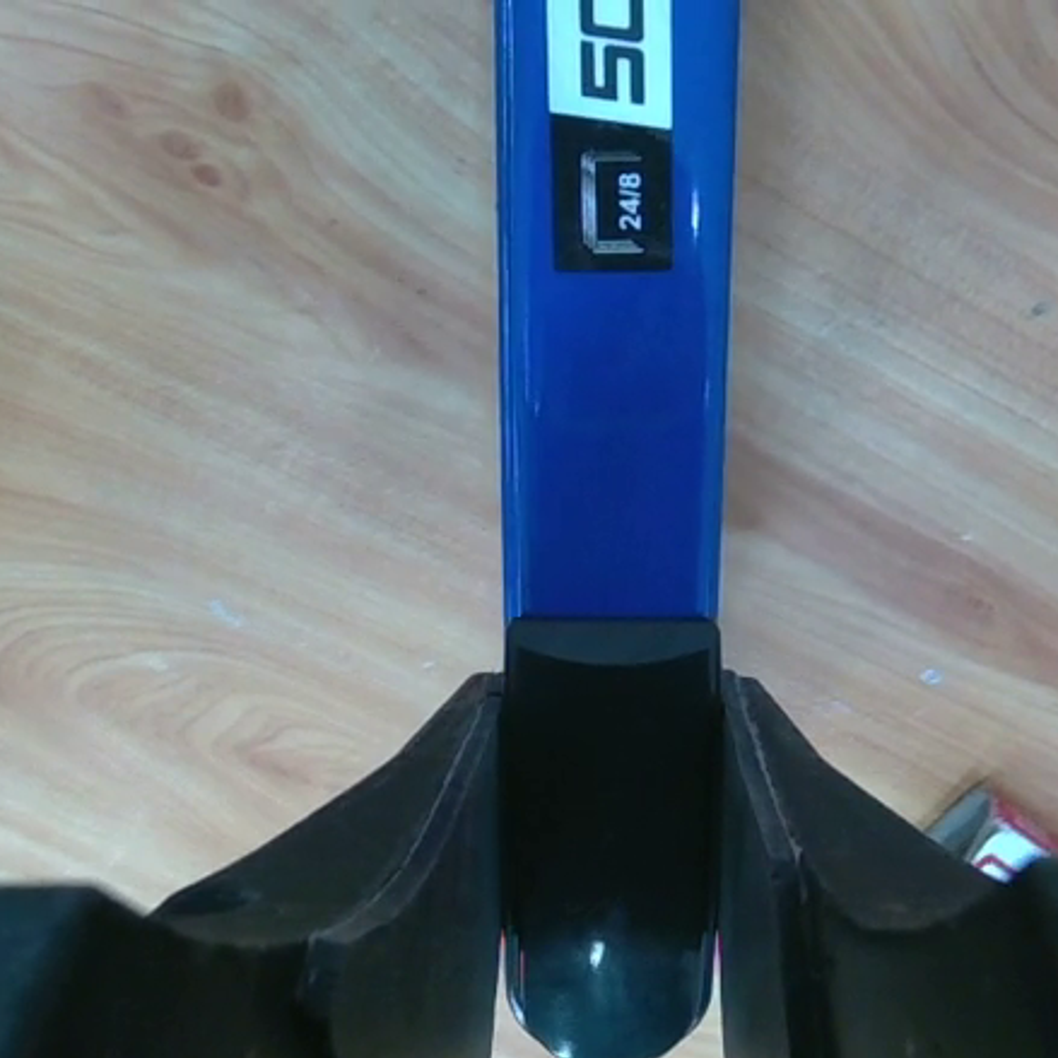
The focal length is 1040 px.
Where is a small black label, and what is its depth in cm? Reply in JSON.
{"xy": [613, 157], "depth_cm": 11.1}
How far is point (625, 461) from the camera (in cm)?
11.8
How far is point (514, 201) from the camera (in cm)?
11.2
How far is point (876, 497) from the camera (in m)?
0.169
